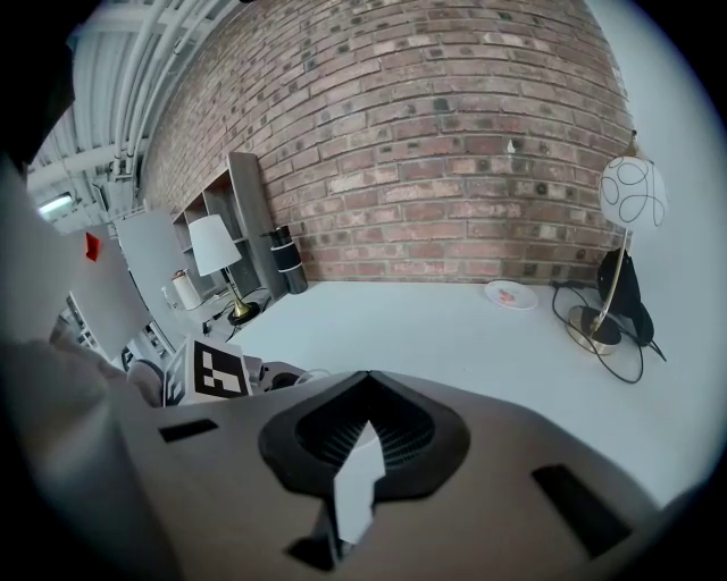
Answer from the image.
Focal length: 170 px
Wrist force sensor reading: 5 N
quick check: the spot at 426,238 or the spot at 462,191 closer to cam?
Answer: The nearer one is the spot at 462,191.
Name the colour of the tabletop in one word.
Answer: White
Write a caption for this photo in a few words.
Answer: Lamps on a table by bricks
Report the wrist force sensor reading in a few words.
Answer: 5 N
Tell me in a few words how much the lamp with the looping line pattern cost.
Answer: Can't tell from the photo
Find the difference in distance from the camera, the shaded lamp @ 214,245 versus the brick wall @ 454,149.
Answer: About 0.078 metres further away.
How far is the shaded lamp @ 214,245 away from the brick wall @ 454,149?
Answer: Approximately 0.737 metres.
